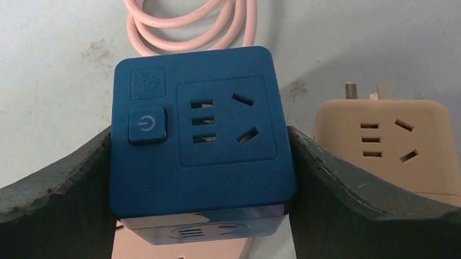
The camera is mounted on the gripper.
Is the dark blue cube socket adapter at (204, 183) too wide to fit between gripper fingers opened all the way to 3cm? Answer: yes
The tan cube adapter at (388, 134) is fixed in place; which horizontal direction should the dark blue cube socket adapter at (204, 183) be shifted to reach it? Answer: right
